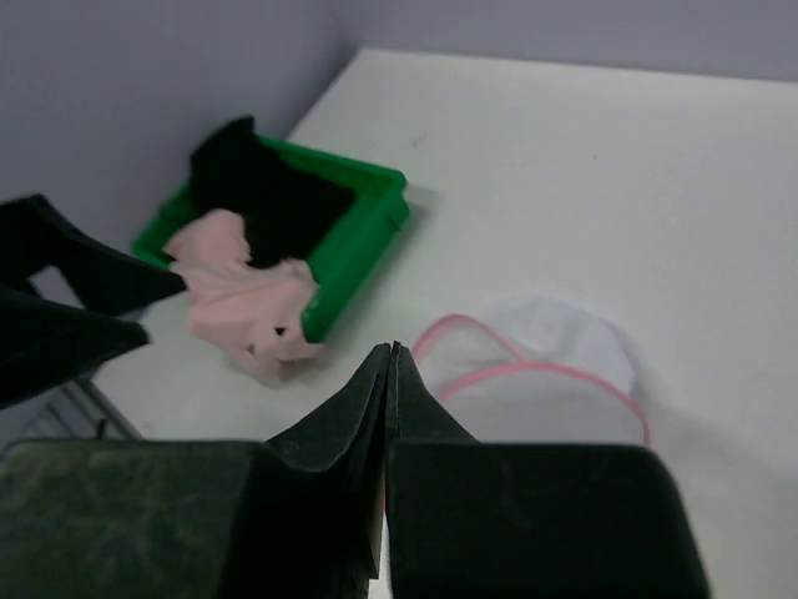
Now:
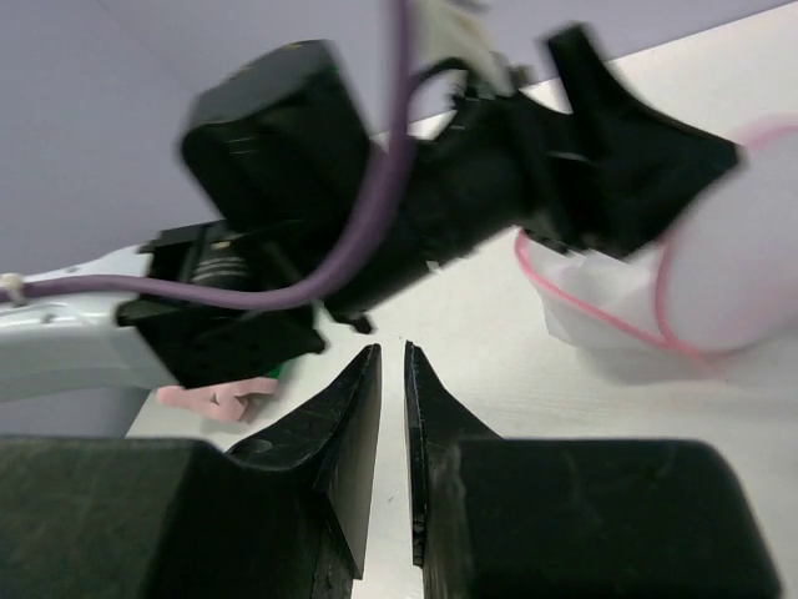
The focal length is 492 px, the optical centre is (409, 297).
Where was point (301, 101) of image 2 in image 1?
moved
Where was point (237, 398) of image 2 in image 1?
[279, 360]
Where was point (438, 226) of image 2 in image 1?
out of view
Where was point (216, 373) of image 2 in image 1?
moved
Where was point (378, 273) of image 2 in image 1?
moved
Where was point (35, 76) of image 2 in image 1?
out of view
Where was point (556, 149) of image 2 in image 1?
out of view
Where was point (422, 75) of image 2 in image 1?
moved
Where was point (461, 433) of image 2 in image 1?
on the gripper
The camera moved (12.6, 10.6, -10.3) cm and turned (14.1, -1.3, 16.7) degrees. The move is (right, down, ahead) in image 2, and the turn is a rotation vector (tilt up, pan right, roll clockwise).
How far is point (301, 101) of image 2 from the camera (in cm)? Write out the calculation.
Match in image 1: it moved, so can't triangulate
Depth by eye: about 16.4 cm
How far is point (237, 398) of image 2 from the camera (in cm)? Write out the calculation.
Match in image 1: (279, 360)
Lens distortion: small
Without the rotation = (279, 360) rotated by (-14.1, 1.3, -16.7) degrees = (325, 524)
Disparity in y = 524 - 398 = 126 px
Pixels from centre = 524 - 297 = 227 px
Depth = (focal length * move down - pixels from centre * move ahead) / disparity = (492 * 10.6 - 227 * (-10.3)) / 126 = (5215.2 - (-2338.1)) / 126 = 7553.3 / 126 = 59.9 cm
